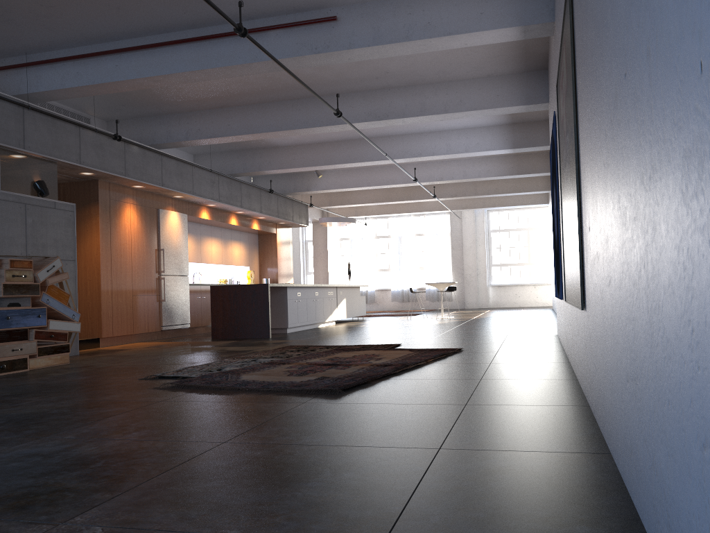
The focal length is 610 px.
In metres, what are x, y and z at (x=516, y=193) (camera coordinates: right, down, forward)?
(3.96, -2.51, 17.91)

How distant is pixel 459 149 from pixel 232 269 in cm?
687

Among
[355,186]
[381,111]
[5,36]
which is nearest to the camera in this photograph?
[5,36]

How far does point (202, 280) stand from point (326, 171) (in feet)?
14.2

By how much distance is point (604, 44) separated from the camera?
2.37m

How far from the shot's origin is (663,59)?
53.1 inches

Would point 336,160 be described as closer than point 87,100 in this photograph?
No

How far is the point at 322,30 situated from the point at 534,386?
15.4 feet

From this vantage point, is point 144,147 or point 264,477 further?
point 144,147

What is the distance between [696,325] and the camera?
1154 mm

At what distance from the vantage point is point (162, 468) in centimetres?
267

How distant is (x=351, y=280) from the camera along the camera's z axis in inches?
969

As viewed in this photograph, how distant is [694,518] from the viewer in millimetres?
1228

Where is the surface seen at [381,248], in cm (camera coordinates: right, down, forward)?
(2, -127, 2461)

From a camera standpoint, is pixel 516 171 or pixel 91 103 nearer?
pixel 91 103

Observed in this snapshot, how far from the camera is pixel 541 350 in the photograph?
714 cm

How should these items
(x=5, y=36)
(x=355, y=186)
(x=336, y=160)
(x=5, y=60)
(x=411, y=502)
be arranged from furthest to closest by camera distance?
(x=355, y=186), (x=336, y=160), (x=5, y=60), (x=5, y=36), (x=411, y=502)

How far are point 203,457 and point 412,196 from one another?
16.1 metres

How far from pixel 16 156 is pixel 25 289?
6.98 feet

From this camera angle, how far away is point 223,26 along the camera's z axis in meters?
7.27

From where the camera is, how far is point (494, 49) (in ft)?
27.3

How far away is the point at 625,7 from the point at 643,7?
0.31 m

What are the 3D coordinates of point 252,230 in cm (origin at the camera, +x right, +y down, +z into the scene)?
(-331, -127, 1583)
